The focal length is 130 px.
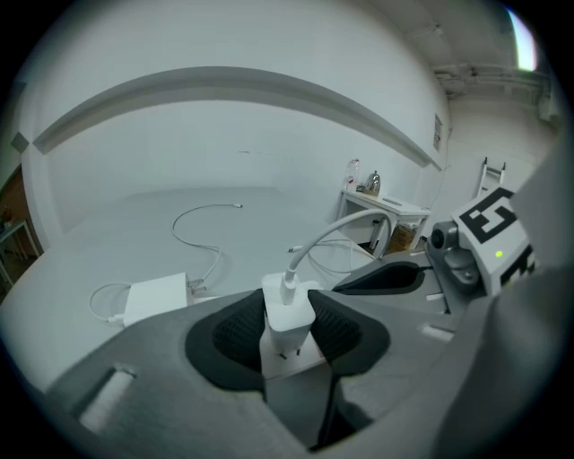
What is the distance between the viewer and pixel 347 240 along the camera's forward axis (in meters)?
0.33

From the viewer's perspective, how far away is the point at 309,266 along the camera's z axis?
9.22 inches

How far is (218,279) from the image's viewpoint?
18.8 cm

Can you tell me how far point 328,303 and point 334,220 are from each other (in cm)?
132.5

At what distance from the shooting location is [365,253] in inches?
11.09

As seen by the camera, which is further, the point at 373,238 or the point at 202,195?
the point at 373,238

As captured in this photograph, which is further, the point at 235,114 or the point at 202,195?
the point at 235,114

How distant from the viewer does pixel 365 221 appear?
4.869 ft

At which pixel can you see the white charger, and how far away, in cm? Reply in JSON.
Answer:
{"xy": [289, 300], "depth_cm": 8.9}

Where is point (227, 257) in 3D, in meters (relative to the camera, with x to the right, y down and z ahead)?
(-0.110, 0.058, 0.235)

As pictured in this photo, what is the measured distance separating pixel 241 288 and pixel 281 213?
0.32 meters

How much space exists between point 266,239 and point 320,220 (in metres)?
0.21

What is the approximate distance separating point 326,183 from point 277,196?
2.018ft

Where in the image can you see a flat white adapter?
(160,297)

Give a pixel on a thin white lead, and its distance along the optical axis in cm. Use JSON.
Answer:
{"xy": [190, 243], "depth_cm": 25.5}

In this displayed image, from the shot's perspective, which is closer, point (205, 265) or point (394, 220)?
point (205, 265)

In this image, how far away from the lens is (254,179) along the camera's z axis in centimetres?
93.5

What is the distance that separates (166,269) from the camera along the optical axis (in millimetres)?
184

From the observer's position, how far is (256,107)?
0.72 meters

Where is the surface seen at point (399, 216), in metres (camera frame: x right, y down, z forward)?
(0.710, -0.063, 0.713)
